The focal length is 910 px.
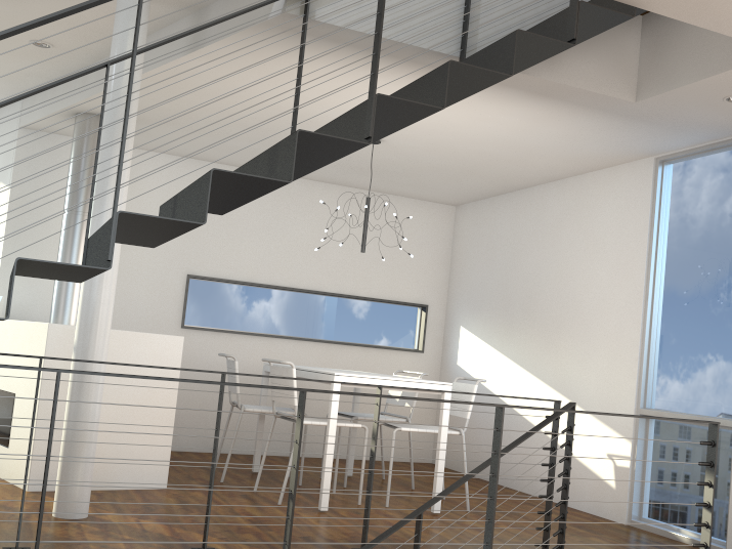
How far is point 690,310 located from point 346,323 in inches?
125

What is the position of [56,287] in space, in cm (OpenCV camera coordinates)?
(-194, 8, 582)

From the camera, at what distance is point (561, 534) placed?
162 inches

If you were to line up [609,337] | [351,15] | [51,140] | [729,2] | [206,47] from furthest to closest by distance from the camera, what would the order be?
[51,140] → [609,337] → [206,47] → [351,15] → [729,2]

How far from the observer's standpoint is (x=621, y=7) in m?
3.40

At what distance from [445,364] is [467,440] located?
768 millimetres

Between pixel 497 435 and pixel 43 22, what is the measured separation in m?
1.85

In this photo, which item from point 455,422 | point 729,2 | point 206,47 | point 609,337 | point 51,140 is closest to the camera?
point 729,2

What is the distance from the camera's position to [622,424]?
17.5ft

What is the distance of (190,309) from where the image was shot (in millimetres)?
7017

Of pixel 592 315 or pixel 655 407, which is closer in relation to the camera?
pixel 655 407

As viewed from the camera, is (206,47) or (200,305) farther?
(200,305)

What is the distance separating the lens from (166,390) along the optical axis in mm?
5062

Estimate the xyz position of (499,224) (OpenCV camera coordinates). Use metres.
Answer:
(1.04, -0.39, 7.06)

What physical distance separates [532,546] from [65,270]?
2.62 m

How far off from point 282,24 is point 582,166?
9.06 ft

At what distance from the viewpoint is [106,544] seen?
3.59 m

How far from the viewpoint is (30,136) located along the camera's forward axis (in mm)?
6576

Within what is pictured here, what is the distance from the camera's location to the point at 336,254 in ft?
24.2

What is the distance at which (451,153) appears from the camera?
589 centimetres

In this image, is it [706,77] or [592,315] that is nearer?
[706,77]

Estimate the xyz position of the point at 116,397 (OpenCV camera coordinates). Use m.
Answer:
(-1.32, 0.66, 4.88)

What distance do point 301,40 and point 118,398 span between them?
7.31 ft
